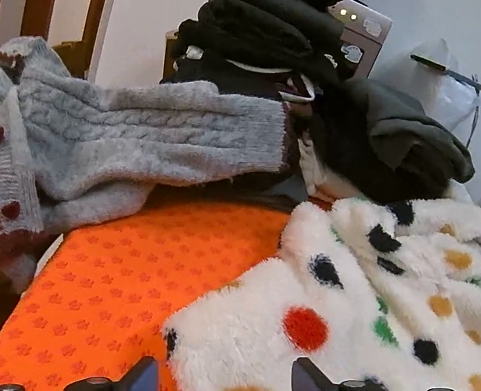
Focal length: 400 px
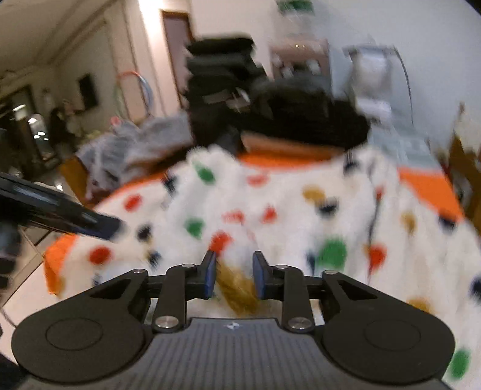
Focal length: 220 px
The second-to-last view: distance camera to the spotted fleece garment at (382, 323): 0.335 metres.
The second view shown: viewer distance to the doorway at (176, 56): 2.760 metres.
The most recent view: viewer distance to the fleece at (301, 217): 0.278 metres.
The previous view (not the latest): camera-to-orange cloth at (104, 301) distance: 0.317 metres.
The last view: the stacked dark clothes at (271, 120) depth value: 0.502 metres.
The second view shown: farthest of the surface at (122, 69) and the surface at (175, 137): The surface at (122, 69).
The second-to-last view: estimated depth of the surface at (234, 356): 0.243 metres.
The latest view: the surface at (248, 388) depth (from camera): 0.034 metres.
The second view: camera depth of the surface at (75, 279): 0.235 metres.
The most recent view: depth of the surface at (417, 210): 0.240 metres.
